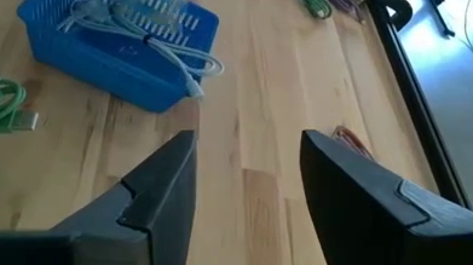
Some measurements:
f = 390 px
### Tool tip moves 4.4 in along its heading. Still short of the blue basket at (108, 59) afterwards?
Yes

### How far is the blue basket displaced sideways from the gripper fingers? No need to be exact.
Left by 4 in

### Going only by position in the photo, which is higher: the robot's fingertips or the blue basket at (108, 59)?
The blue basket at (108, 59)

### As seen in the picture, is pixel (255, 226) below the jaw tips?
Yes

